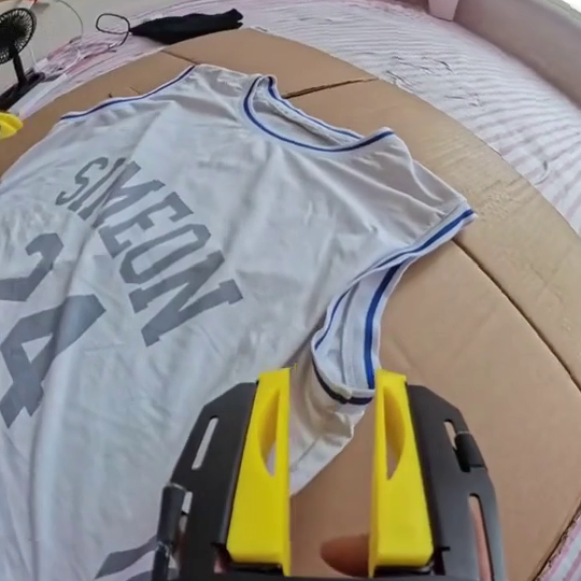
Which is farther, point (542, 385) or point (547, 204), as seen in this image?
point (547, 204)

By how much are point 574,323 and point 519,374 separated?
0.160m

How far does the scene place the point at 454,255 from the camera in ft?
1.112

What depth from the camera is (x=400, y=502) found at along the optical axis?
5.5 centimetres

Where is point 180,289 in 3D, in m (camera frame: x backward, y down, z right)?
(-0.292, -0.004, -0.107)

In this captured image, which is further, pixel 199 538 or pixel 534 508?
pixel 534 508

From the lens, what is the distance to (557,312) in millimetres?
314

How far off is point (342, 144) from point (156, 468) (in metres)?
0.454

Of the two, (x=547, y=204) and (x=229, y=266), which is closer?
(x=229, y=266)

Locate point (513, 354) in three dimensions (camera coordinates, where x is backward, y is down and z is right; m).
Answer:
(-0.277, 0.058, 0.251)

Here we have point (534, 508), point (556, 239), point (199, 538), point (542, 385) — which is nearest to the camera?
point (199, 538)

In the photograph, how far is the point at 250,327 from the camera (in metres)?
0.274

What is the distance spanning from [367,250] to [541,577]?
1.367ft

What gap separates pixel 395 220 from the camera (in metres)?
0.357

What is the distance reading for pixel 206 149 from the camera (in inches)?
16.00

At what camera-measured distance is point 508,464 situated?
214 mm

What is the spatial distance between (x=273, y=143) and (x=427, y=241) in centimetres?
24.5

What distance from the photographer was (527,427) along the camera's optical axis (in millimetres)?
233

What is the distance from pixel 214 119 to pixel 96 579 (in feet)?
1.916

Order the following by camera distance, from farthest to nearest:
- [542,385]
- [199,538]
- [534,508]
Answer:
[542,385], [534,508], [199,538]

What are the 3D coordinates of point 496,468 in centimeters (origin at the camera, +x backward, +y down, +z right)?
(-21.2, 16.2, 20.1)

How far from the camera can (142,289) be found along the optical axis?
29.2 centimetres

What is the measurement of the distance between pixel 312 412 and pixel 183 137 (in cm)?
41.8
